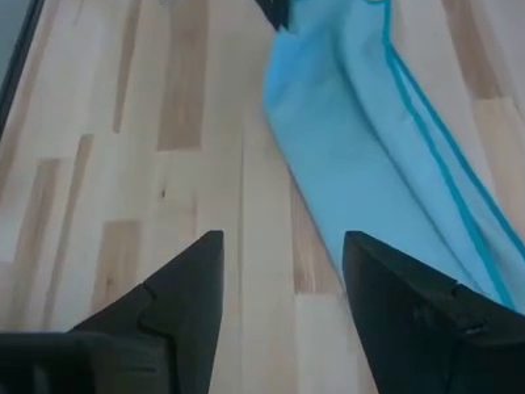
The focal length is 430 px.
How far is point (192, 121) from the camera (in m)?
0.44
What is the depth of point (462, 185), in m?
0.37
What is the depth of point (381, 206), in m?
0.37
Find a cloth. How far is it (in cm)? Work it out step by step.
Position in the image: (389, 184)
Endpoints: (320, 232), (460, 151)
Size in pixels = √((460 − 320)² + (232 − 151)²) = 162 px
Actual size ≈ 14.8 cm
Depth = focal length × actual size / size in pixels = 430 × 14.8 / 162 = 39.3 cm
